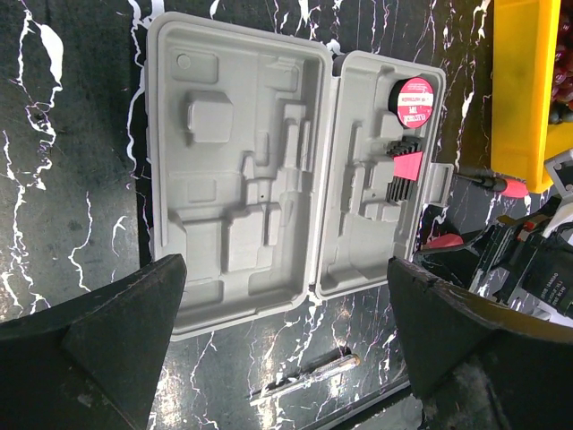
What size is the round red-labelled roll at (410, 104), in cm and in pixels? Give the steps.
Real size ≈ 4.1 cm
Endpoints: (408, 127), (413, 77)
Size in pixels = √((413 − 408)² + (127 − 77)²) = 50 px
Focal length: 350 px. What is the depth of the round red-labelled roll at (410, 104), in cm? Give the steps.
Distance = focal length × real size ÷ size in pixels = 350 × 4.1 ÷ 50 = 28.7 cm
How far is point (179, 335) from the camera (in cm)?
24.0
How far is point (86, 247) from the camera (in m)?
0.21
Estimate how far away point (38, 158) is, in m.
0.19
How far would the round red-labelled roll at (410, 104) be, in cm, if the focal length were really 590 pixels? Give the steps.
Distance = focal length × real size ÷ size in pixels = 590 × 4.1 ÷ 50 = 48.4 cm
